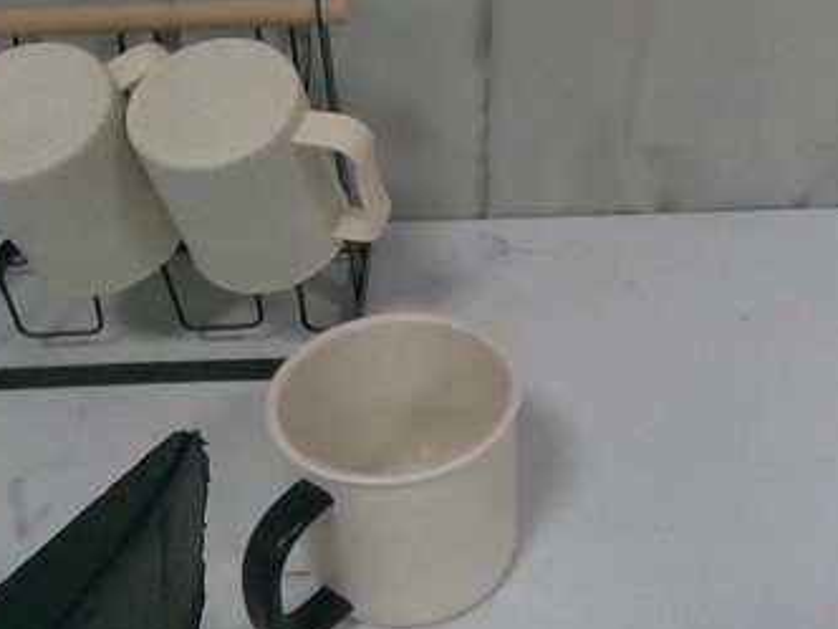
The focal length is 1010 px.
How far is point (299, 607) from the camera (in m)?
0.372
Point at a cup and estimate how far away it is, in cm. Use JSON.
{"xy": [395, 407], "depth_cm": 43.6}
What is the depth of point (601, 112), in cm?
58.4
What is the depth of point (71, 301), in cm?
56.0
